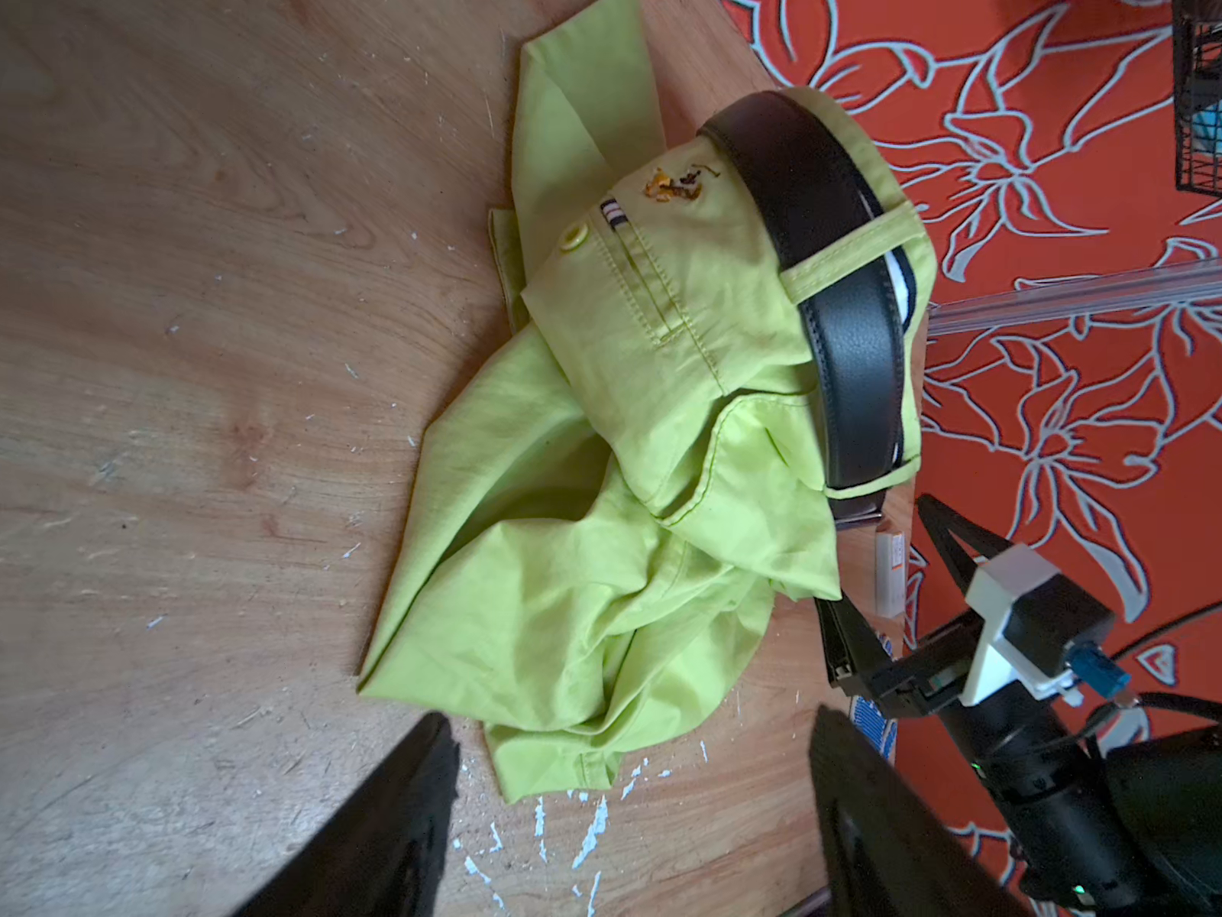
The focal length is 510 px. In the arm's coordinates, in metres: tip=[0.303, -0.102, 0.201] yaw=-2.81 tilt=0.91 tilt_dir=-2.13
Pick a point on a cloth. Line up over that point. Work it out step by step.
Cloth: pixel (621, 513)
Where the gripper would land: (330, 586)
Offset right in the image ≈ 0.117 m
Offset up in the image ≈ 0.026 m
Image right, in the arm's axes = (cos(yaw), sin(yaw)) = (cos(-2.81), sin(-2.81)) = (-0.946, -0.326)
Image up, in the arm's axes = (-sin(yaw), cos(yaw)) = (0.326, -0.946)
Move = offset right · image right + offset up · image up = 0.117 · (-0.946, -0.326) + 0.026 · (0.326, -0.946) = (-0.102, -0.063) m
New position = tip + move = (0.303, -0.102) + (-0.102, -0.063) = (0.201, -0.165) m
Length of the move = √((-0.102)² + (-0.063)²) = 0.120 m
Lined up already (within 0.02 m)? 0.120 ≥ 0.02, so no
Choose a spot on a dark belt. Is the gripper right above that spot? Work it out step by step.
Dark belt: pixel (814, 199)
Where the gripper would land: (330, 586)
Offset right in the image ≈ 0.137 m
Offset up in the image ≈ 0.153 m
Image right, in the arm's axes = (cos(yaw), sin(yaw)) = (cos(-2.81), sin(-2.81)) = (-0.946, -0.326)
Image up, in the arm's axes = (-sin(yaw), cos(yaw)) = (0.326, -0.946)
Move = offset right · image right + offset up · image up = 0.137 · (-0.946, -0.326) + 0.153 · (0.326, -0.946) = (-0.080, -0.189) m
New position = tip + move = (0.303, -0.102) + (-0.080, -0.189) = (0.223, -0.291) m
Length of the move = √((-0.080)² + (-0.189)²) = 0.205 m
Lined up (within 0.02 m)? 0.205 ≥ 0.02, so no
